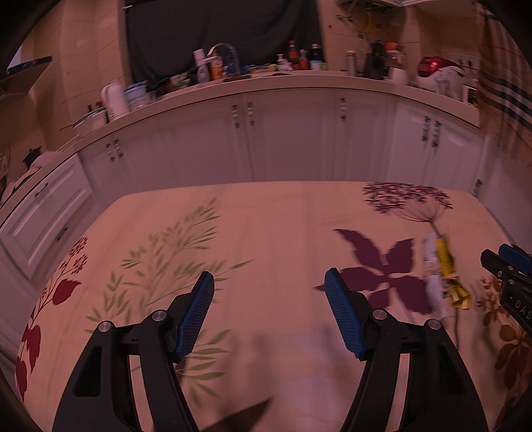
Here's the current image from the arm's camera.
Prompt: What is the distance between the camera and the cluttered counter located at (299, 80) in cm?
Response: 74.0 cm

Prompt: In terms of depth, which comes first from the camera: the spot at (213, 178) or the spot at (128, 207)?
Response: The spot at (128, 207)

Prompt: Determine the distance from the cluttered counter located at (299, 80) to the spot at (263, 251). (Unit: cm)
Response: 86.0 cm

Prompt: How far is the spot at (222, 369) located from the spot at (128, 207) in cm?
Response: 36.2 cm

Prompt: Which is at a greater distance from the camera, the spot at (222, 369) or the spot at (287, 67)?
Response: The spot at (287, 67)

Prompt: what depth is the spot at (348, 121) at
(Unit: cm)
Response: 88.6 cm

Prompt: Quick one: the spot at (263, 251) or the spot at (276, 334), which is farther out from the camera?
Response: The spot at (263, 251)

